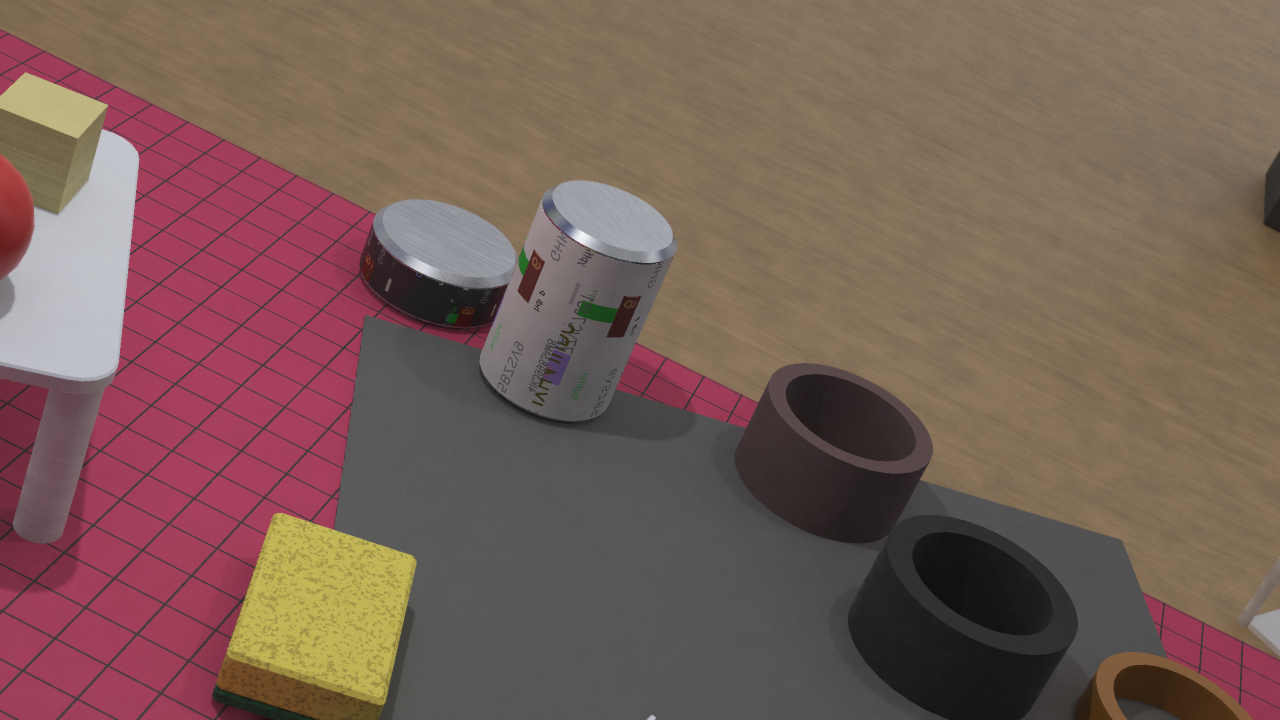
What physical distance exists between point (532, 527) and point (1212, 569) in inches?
69.17

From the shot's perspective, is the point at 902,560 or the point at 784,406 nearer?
the point at 902,560

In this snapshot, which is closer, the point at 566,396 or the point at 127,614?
the point at 127,614

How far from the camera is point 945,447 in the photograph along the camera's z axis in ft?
8.520

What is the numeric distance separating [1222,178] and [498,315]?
297.8 centimetres

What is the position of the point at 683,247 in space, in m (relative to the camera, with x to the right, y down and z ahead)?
(0.058, -0.150, 2.790)

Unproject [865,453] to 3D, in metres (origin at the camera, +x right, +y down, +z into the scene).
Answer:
(0.126, 0.052, 1.166)

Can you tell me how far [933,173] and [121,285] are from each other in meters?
2.553

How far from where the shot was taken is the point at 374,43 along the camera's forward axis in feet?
9.734

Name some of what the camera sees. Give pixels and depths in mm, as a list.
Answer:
- block (50,138): 901 mm

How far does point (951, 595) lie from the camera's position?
108.2cm

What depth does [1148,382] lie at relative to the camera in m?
2.976

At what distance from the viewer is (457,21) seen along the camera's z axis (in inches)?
123.63

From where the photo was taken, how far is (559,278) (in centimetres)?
105.6

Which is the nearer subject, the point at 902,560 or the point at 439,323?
the point at 902,560

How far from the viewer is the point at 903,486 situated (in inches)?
43.32

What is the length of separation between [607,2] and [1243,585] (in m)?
1.452

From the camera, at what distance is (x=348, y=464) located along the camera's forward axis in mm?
1003
